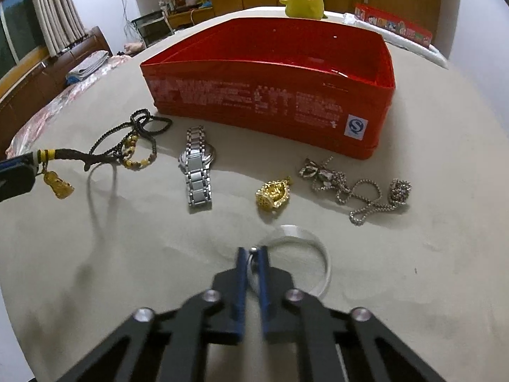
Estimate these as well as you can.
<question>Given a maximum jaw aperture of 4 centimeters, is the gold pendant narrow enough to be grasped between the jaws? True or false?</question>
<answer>True</answer>
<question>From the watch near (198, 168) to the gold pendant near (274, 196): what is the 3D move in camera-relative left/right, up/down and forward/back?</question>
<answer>Right: 5.5 centimeters; down: 2.2 centimeters; back: 1.8 centimeters</answer>
